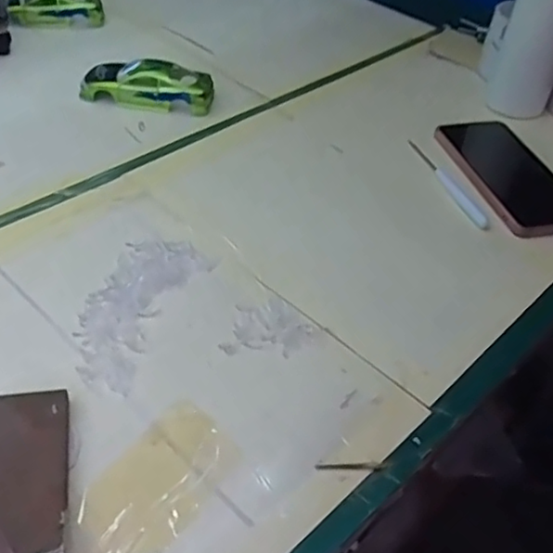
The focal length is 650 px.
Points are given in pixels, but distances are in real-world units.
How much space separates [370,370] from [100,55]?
475 millimetres

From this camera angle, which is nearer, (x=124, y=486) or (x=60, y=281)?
(x=124, y=486)

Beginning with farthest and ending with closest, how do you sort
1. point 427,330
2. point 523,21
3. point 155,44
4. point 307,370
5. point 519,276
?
point 155,44
point 523,21
point 519,276
point 427,330
point 307,370

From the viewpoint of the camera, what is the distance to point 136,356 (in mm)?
416

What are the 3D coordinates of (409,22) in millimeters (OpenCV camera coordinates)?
(175, -335, 870)

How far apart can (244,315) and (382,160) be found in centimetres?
24.1

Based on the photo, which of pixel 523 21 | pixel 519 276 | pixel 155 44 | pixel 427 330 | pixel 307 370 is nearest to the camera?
pixel 307 370

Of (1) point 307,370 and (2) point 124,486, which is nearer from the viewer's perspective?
(2) point 124,486

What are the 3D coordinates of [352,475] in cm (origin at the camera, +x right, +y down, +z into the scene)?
(4.2, 11.2, 37.1)

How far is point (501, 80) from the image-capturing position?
0.723 m

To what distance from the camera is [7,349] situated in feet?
1.349

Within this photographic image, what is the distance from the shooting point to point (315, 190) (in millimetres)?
567

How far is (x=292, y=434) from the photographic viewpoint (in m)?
0.388

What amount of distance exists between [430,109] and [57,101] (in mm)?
371

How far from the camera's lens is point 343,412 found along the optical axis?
40.4 cm

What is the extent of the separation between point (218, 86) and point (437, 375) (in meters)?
0.387

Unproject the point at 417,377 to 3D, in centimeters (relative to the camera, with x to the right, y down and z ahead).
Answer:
(9.1, 6.5, 43.0)

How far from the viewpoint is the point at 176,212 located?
52.5 centimetres

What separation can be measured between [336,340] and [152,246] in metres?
0.156

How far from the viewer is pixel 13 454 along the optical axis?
1.120 ft

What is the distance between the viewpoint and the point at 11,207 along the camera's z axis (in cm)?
51.0

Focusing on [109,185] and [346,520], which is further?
[109,185]

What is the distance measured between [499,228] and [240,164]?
228 millimetres
